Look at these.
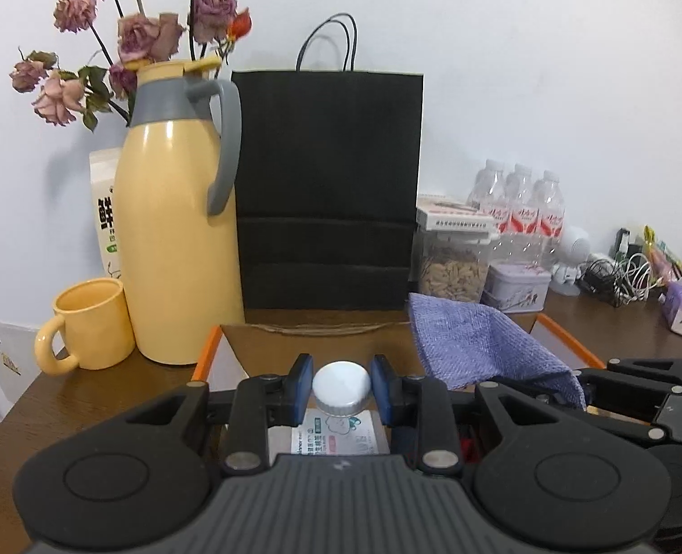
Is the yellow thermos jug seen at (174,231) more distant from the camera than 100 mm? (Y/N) Y
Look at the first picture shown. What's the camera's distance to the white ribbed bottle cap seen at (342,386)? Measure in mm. approx. 129 mm
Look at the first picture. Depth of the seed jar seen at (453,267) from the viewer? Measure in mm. approx. 455 mm
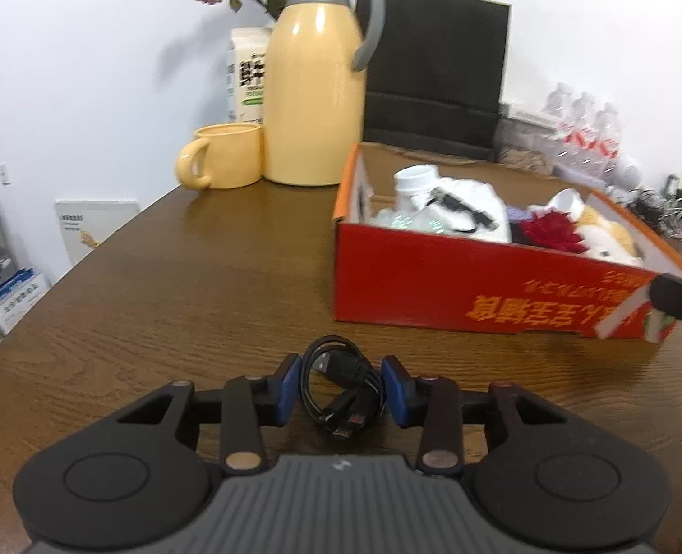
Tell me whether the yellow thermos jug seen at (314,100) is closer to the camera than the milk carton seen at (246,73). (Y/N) Y
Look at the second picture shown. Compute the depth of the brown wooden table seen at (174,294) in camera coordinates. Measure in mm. approx. 234 mm
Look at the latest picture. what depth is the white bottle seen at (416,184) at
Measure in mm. approx. 282 mm
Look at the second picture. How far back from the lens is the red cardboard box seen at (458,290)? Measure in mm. approx. 194 mm
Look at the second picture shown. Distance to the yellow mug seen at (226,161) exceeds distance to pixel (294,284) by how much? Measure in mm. approx. 149 mm
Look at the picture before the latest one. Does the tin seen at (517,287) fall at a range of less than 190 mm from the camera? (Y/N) N
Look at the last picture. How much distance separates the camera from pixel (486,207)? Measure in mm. approx. 264 mm
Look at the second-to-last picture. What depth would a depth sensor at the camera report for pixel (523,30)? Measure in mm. approx. 432 mm
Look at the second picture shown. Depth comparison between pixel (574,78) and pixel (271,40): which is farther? pixel (574,78)
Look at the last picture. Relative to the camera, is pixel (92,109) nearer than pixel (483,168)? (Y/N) N
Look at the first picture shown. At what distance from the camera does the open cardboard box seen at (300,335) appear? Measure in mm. approx. 293 mm
